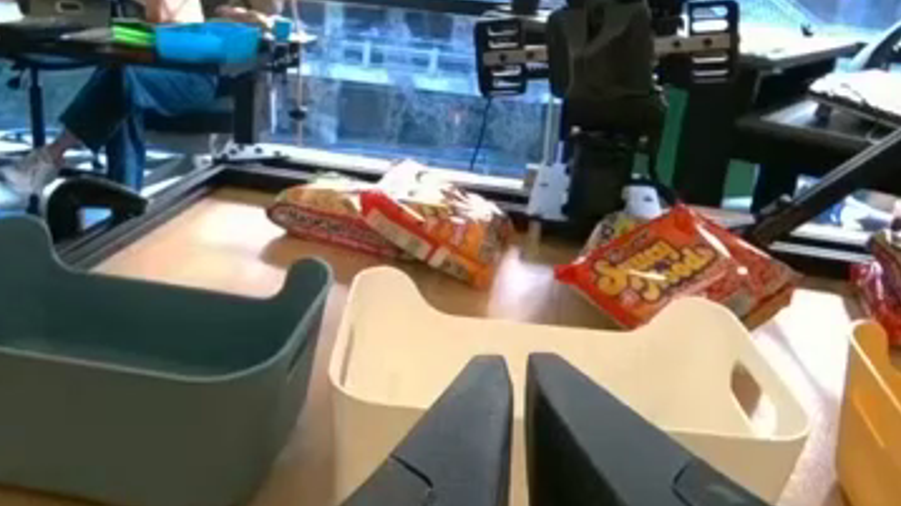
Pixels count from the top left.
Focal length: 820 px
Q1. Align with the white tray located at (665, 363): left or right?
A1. right

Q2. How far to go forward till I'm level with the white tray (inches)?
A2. 11.5 inches

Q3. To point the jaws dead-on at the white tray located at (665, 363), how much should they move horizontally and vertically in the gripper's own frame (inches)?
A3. right by 4.4 inches and down by 6.1 inches

